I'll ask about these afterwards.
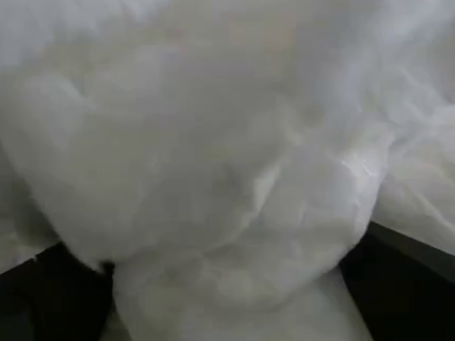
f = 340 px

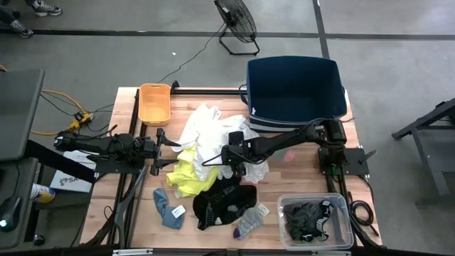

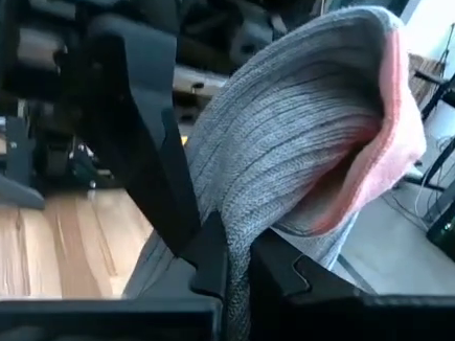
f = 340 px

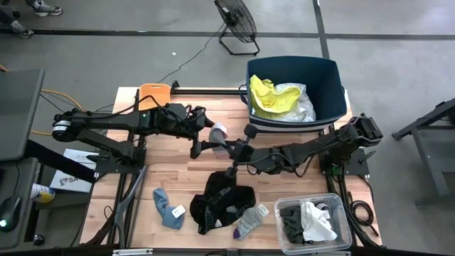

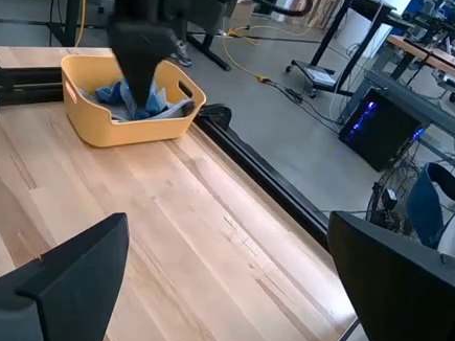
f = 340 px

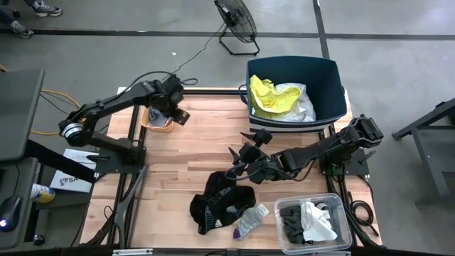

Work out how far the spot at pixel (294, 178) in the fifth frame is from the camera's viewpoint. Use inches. The spot at pixel (294, 178) in the fifth frame sits about 88.9 inches away.
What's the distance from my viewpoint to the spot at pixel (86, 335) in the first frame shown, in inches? Roughly 3.0 inches.
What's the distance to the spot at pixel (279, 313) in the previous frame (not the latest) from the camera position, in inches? It's 15.6 inches away.
